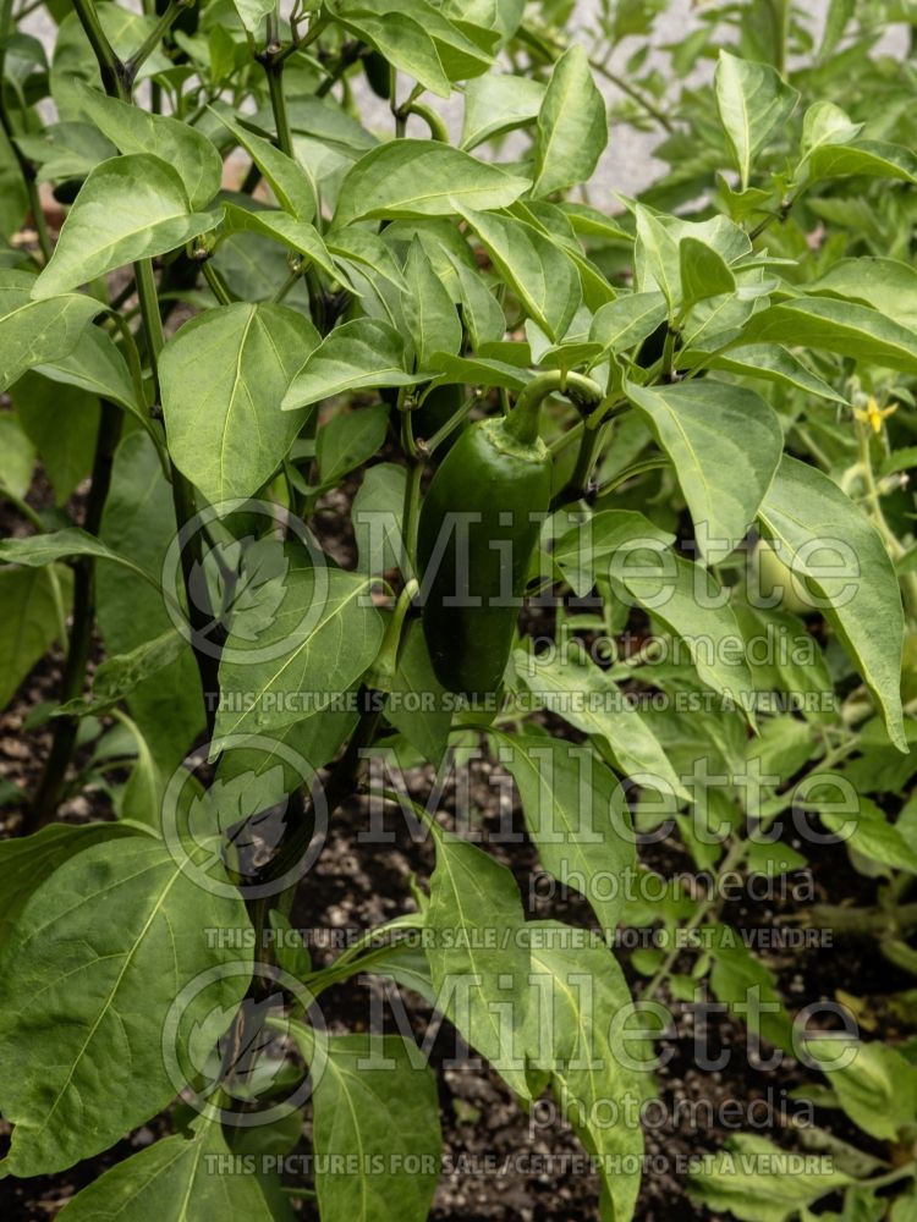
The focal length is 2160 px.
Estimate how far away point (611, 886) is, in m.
0.574
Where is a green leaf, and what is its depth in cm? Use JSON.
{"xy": [142, 604], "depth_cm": 70.7}
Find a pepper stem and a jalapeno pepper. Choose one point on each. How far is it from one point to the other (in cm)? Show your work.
Pepper stem: pixel (539, 392), depth ≈ 50.0 cm
Jalapeno pepper: pixel (486, 538), depth ≈ 51.1 cm
Offset in the image plane ≈ 3.5 cm
Depth offset = 51.1 - 50.0 = 1.1 cm
Total distance = sqrt(offset in the image plane^2 + depth offset^2) = sqrt(3.5^2 + 1.1^2) = 3.7 cm
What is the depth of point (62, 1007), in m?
0.549
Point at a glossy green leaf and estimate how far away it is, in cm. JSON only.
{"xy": [841, 576], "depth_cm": 50.0}
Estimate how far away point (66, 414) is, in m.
0.800
